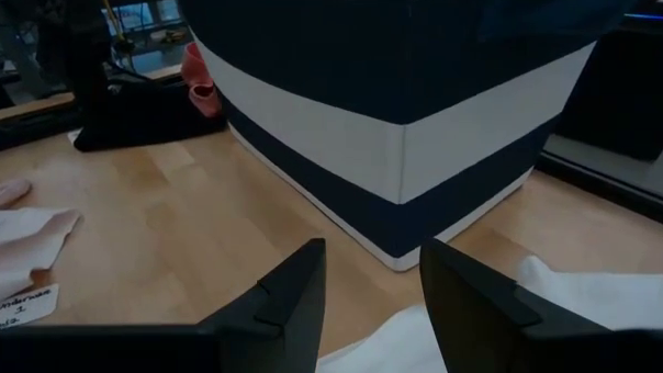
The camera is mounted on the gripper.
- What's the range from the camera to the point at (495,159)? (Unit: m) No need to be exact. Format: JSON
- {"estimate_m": 0.30}
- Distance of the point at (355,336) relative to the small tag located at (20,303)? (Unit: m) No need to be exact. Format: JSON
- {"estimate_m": 0.28}
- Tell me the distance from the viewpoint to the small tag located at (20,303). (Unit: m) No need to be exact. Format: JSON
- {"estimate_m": 0.31}
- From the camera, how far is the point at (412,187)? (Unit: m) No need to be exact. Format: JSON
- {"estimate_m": 0.25}
